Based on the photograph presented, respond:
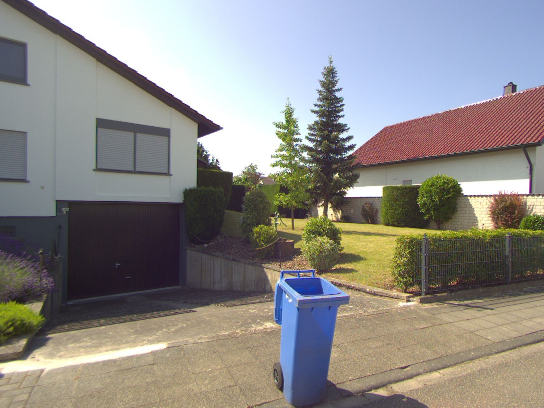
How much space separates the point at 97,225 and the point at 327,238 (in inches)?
327

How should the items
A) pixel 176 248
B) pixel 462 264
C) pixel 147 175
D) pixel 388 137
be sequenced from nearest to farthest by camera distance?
pixel 462 264 < pixel 147 175 < pixel 176 248 < pixel 388 137

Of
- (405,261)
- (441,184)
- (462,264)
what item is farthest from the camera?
(441,184)

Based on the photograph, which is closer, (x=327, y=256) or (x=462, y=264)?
(x=462, y=264)

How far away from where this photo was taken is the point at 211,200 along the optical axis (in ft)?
40.8

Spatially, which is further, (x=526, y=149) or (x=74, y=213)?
(x=526, y=149)

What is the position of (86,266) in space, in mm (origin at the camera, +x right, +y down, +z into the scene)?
(-6184, 2009, 11393)

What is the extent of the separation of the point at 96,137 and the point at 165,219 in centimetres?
362

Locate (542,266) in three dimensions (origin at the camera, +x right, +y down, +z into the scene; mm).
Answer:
(6141, 1355, 7390)

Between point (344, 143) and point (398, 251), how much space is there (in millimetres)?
15898

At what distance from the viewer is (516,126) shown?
16113 mm

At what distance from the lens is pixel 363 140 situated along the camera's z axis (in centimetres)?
2910

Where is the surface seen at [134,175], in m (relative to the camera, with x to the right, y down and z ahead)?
(-4.81, -0.97, 11.92)

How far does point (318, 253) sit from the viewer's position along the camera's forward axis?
7391 millimetres

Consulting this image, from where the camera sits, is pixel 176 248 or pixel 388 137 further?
pixel 388 137

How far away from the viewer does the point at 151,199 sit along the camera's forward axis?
12203 mm

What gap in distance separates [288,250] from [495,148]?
13.5 metres

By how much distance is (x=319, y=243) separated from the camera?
742cm

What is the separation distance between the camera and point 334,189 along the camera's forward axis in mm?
21868

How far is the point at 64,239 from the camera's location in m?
11.0

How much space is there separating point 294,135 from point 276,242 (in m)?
5.96

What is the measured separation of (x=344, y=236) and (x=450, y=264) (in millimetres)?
5465

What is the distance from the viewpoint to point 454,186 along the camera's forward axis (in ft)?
49.5
